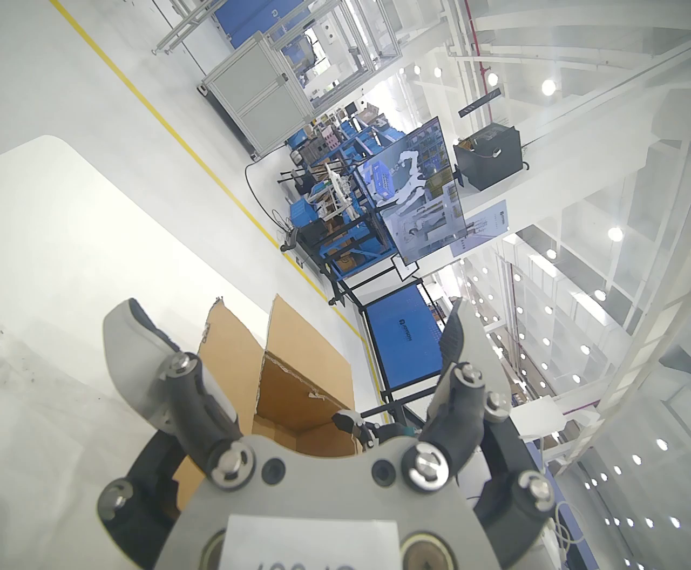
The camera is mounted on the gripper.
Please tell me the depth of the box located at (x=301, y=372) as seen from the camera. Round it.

45cm

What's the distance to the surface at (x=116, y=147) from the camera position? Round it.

134cm

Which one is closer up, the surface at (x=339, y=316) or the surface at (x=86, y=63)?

the surface at (x=86, y=63)

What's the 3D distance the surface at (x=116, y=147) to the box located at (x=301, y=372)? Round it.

170cm

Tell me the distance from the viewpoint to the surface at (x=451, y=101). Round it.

455cm

